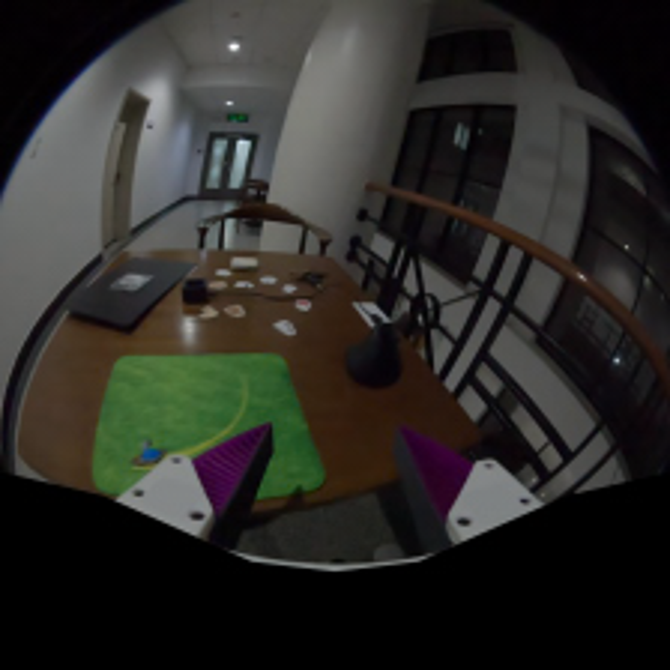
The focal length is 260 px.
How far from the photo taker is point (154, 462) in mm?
184

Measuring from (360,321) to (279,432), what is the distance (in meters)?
0.30

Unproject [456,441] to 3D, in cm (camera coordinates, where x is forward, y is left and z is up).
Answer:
(30.7, -16.3, -14.5)

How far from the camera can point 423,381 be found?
40.4 cm

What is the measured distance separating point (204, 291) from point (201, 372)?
0.20 metres

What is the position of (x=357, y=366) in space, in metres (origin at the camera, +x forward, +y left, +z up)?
(0.367, -0.031, -0.045)

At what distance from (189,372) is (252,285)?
0.932 ft

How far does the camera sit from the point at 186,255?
596 mm

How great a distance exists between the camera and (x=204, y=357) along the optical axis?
1.071 feet

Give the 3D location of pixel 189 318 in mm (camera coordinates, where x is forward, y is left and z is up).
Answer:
(388, 242, 26)

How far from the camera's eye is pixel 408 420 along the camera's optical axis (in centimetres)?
32.5

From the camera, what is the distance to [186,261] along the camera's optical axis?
0.56m

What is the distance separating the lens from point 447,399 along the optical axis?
0.38 metres

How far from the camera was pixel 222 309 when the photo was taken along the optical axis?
1.422 feet

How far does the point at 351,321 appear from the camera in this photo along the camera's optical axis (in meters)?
0.51
